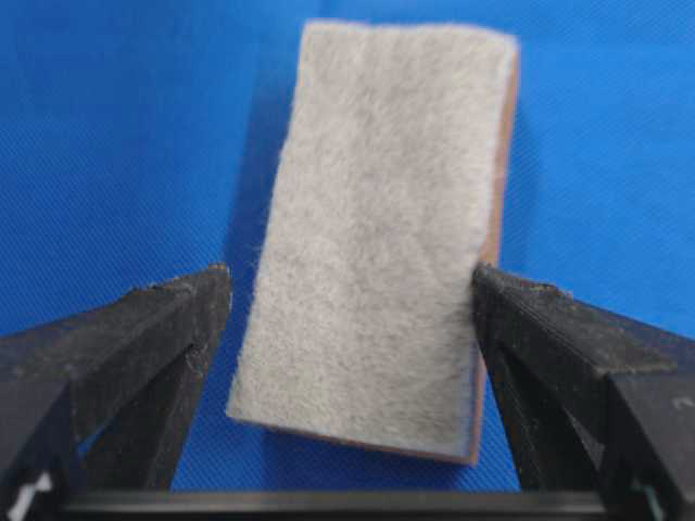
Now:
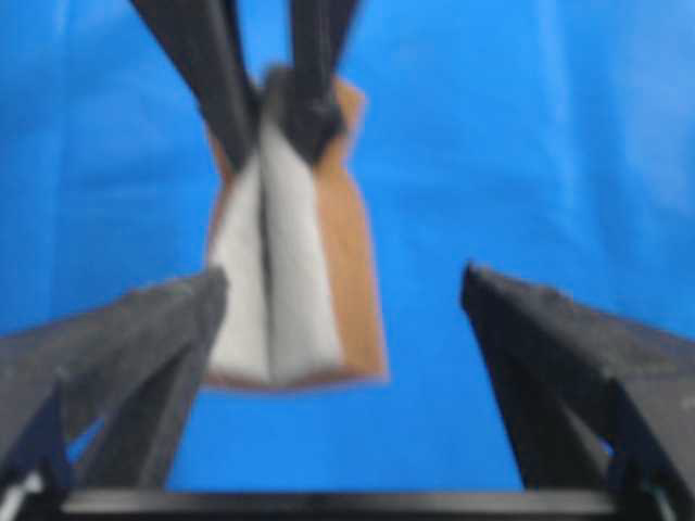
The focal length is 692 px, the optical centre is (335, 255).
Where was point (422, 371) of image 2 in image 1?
out of view
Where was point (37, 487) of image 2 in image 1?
on the gripper
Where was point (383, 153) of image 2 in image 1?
out of view
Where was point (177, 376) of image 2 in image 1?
on the gripper
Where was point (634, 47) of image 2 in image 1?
out of view
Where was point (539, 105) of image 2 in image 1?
out of view
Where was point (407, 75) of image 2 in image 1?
out of view
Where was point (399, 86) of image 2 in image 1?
out of view
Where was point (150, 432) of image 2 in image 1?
on the gripper
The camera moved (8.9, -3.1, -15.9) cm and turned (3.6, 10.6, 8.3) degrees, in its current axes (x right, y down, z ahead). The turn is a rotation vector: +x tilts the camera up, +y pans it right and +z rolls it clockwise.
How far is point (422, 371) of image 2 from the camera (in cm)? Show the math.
In image 1: out of view, so can't triangulate
Estimated depth ≈ 32.0 cm
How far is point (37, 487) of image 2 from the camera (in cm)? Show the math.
In image 1: it moves with the camera, so can't triangulate
Estimated depth ≈ 8.7 cm
